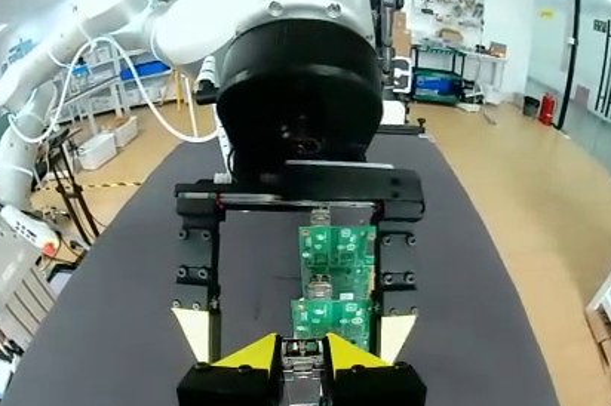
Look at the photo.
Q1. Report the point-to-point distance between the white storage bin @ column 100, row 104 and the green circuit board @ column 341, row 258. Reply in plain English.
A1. Around 5222mm, point to point.

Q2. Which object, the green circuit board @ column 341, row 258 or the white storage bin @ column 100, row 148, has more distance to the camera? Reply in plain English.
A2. That would be the white storage bin.

